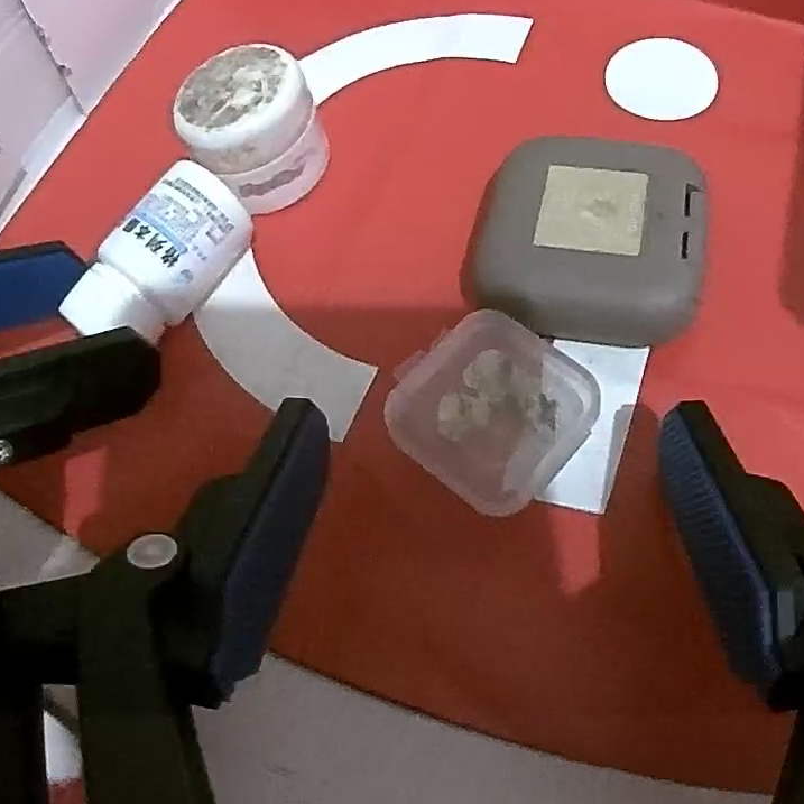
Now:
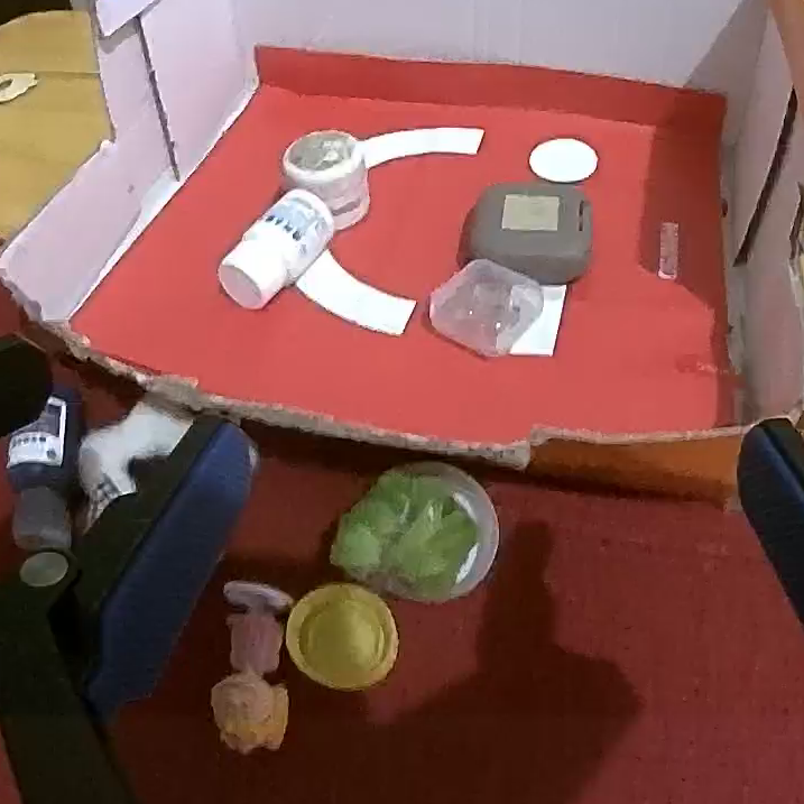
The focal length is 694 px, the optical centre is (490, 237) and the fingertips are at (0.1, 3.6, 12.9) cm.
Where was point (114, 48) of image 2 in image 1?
out of view
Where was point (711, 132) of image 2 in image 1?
out of view
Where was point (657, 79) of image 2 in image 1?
out of view
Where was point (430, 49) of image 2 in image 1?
out of view
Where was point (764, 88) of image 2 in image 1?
out of view
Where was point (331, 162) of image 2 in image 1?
[240, 108]
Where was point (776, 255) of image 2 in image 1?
out of view
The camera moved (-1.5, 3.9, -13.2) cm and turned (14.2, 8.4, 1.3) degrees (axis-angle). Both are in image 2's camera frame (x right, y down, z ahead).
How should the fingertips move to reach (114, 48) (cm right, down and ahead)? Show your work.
Match in image 1: out of view, so can't triangulate
Estimated depth ≈ 25.9 cm
Right of the camera ≈ -16.2 cm
Down from the camera ≈ -8.1 cm
Offset = (right, down, depth) − fingertips = (-16.2, -8.1, 25.9) − (0.1, 3.6, 12.9) = (-16.3, -11.7, 13.0) cm
Would closing now pinch that exact spot? no
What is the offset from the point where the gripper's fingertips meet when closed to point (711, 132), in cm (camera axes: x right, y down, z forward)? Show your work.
Match in image 1: out of view, so can't triangulate
Estimated depth ≈ 33.6 cm
Right of the camera ≈ 11.2 cm
Down from the camera ≈ -5.3 cm
Offset = (right, down, depth) − fingertips = (11.2, -5.3, 33.6) − (0.1, 3.6, 12.9) = (11.1, -8.9, 20.7) cm
Would closing now pinch that exact spot? no
